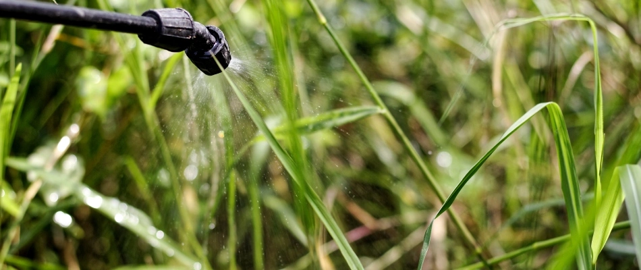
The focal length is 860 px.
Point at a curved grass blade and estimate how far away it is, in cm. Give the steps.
Location: (597, 85)
Opposite edges: (528, 17), (600, 204)
Span in pixels = √((600 - 528)² + (204 - 17)²) = 200 px
Real span ≈ 13.1 cm
Depth = focal length × real span / span in pixels = 860 × 13.1 / 200 = 56.3 cm
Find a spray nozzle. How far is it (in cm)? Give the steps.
Location: (189, 39)
Opposite edges: (142, 14), (231, 61)
Span in pixels = √((231 - 142)² + (61 - 14)²) = 101 px
Real span ≈ 5.6 cm
Depth = focal length × real span / span in pixels = 860 × 5.6 / 101 = 47.7 cm
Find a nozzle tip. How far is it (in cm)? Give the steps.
Location: (210, 52)
Opposite edges: (202, 72), (219, 29)
Span in pixels = √((219 - 202)² + (72 - 29)²) = 46 px
Real span ≈ 2.8 cm
Depth = focal length × real span / span in pixels = 860 × 2.8 / 46 = 52.3 cm
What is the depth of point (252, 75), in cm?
68.6
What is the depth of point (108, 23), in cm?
42.1
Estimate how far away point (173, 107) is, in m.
0.837
